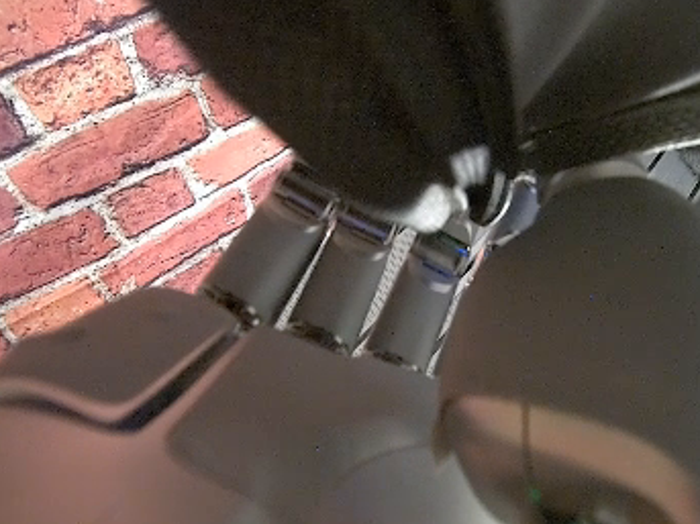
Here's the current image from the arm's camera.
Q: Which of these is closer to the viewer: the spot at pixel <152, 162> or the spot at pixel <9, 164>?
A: The spot at pixel <9, 164>
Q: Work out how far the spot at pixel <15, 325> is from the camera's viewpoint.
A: 56.0 cm
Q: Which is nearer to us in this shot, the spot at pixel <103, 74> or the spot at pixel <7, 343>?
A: The spot at pixel <103, 74>
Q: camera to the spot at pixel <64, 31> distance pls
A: 43.1 cm
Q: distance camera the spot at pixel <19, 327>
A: 56.3 cm
